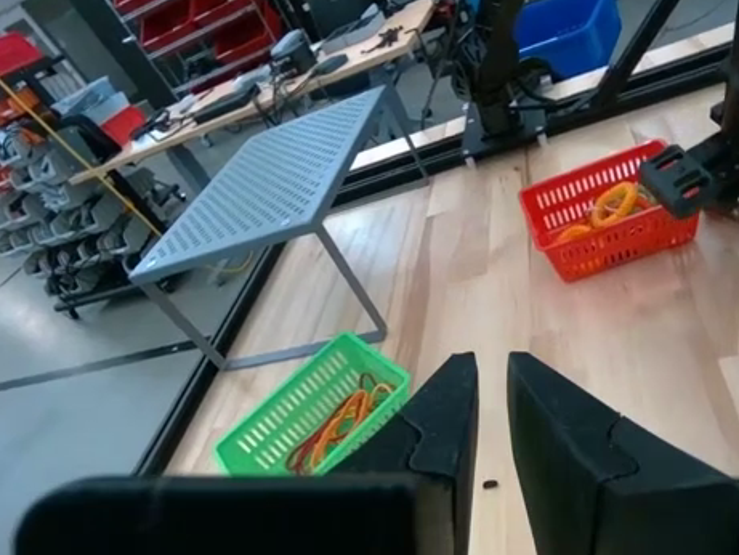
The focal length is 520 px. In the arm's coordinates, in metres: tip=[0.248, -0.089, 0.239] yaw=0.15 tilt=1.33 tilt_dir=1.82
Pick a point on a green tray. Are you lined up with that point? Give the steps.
Green tray: pixel (255, 446)
Going straight down, the gripper lands: below the image
Offset right in the image ≈ -0.274 m
Offset up in the image ≈ 0.212 m
Image right, in the arm's axes = (cos(yaw), sin(yaw)) = (cos(0.15), sin(0.15)) = (0.989, 0.149)
Image up, in the arm's axes = (-sin(yaw), cos(yaw)) = (-0.149, 0.989)
Move = offset right * image right + offset up * image up = -0.274 * (0.989, 0.149) + 0.212 * (-0.149, 0.989) = (-0.303, 0.169) m
Target = tip + move = (0.248, -0.089) + (-0.303, 0.169) = (-0.055, 0.080) m
Distance to move = sqrt((-0.303)^2 + 0.169^2) = 0.347 m
Lined up (within 0.02 m)? 0.347 >= 0.02, so no
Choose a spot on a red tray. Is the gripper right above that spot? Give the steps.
Red tray: pixel (558, 201)
Going straight down, the gripper lands: below the image
Offset right in the image ≈ 0.039 m
Offset up in the image ≈ 0.406 m
Image right, in the arm's axes = (cos(yaw), sin(yaw)) = (cos(0.15), sin(0.15)) = (0.989, 0.149)
Image up, in the arm's axes = (-sin(yaw), cos(yaw)) = (-0.149, 0.989)
Move = offset right * image right + offset up * image up = 0.039 * (0.989, 0.149) + 0.406 * (-0.149, 0.989) = (-0.022, 0.407) m
Target = tip + move = (0.248, -0.089) + (-0.022, 0.407) = (0.226, 0.318) m
Distance to move = sqrt((-0.022)^2 + 0.407^2) = 0.408 m
Lined up (within 0.02 m)? 0.408 >= 0.02, so no
